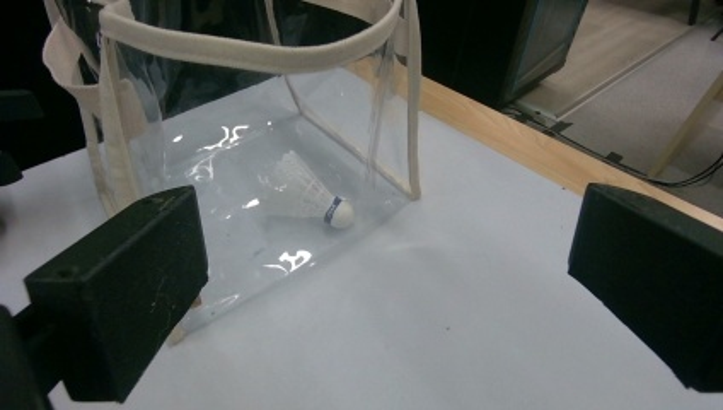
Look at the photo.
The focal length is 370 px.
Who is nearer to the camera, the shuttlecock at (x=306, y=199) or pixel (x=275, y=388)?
pixel (x=275, y=388)

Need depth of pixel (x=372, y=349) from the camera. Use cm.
26.7cm

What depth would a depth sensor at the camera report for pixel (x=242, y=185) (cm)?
39.1cm

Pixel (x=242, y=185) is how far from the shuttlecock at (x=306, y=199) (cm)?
7.2cm

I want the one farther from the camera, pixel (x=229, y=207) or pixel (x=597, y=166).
pixel (x=597, y=166)

